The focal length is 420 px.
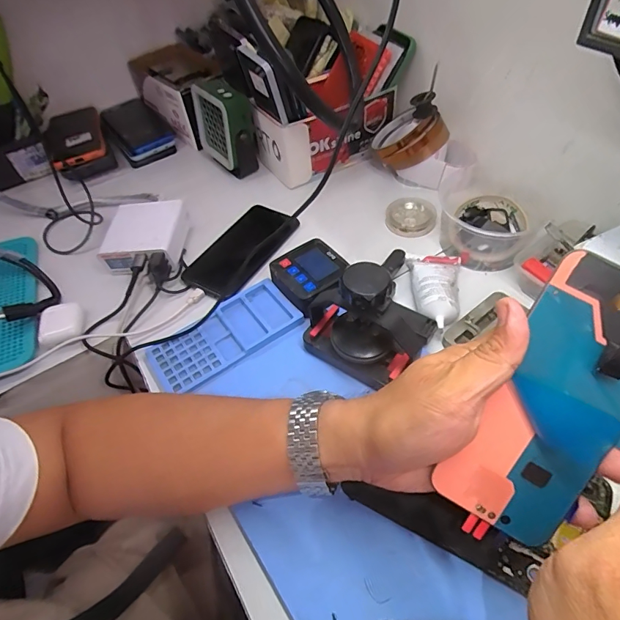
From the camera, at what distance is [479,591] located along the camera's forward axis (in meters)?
0.281

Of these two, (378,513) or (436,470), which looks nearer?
(436,470)

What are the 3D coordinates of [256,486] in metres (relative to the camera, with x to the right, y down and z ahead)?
(-0.037, 0.120, 0.285)

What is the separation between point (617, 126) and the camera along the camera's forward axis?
39.5 cm

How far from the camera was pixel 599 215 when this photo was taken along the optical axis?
0.442 meters

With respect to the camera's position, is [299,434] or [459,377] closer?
[459,377]

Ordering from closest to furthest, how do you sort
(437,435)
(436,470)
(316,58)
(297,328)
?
(437,435) → (436,470) → (297,328) → (316,58)

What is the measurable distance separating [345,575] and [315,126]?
1.613 ft

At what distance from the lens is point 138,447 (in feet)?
0.954

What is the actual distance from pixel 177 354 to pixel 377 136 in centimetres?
40.8

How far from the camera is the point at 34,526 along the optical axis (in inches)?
12.00

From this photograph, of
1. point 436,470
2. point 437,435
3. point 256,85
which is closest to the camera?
point 437,435

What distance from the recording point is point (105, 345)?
1.491 ft

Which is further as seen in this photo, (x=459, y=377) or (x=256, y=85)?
(x=256, y=85)

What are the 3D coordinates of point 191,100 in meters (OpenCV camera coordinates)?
(-0.177, -0.315, 0.629)

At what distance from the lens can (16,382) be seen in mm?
429

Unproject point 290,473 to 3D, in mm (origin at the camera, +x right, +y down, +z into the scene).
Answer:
(-13, 108, 277)

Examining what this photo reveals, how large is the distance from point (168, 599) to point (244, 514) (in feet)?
0.739

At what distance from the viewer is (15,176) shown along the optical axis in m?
0.670

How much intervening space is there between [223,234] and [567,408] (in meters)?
0.424

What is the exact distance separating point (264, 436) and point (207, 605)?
325 millimetres

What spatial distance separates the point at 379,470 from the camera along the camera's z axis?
24.8cm

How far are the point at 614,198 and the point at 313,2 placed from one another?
0.533 m
